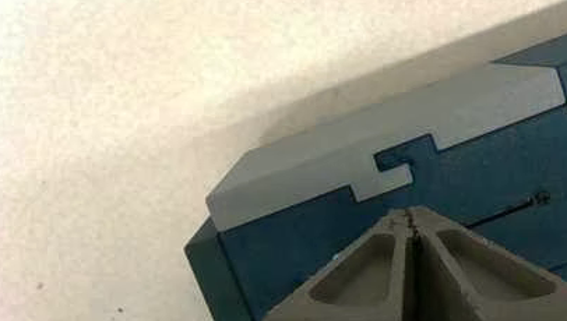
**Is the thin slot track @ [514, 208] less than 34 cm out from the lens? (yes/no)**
yes

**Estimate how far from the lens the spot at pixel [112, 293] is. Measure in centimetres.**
roughly 26.6 cm

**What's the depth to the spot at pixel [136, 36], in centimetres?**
roughly 24.9 cm

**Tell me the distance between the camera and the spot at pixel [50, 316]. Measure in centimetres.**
roughly 27.0 cm

